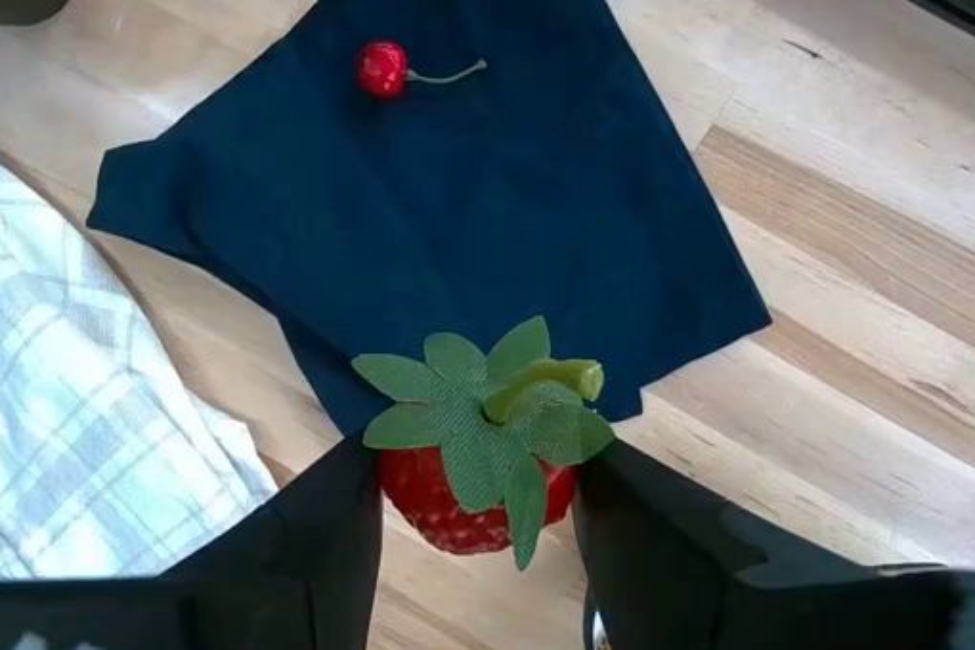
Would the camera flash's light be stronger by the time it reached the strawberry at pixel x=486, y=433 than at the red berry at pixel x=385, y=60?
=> yes
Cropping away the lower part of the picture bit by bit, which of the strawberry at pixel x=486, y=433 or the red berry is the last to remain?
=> the red berry
